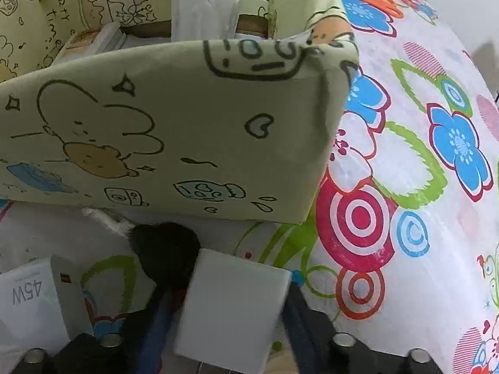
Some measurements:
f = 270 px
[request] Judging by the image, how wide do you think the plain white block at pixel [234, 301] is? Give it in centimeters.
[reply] 3.8 centimeters
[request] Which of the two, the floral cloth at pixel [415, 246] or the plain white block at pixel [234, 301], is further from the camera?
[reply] the floral cloth
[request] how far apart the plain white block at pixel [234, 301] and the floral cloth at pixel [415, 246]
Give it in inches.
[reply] 4.3 inches
